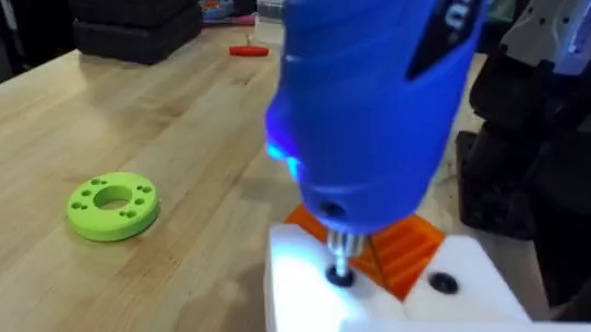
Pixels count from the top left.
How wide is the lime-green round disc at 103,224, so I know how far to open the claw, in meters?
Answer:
Something like 0.085 meters.
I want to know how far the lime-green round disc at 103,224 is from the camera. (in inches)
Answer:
Estimated at 14.6 inches.
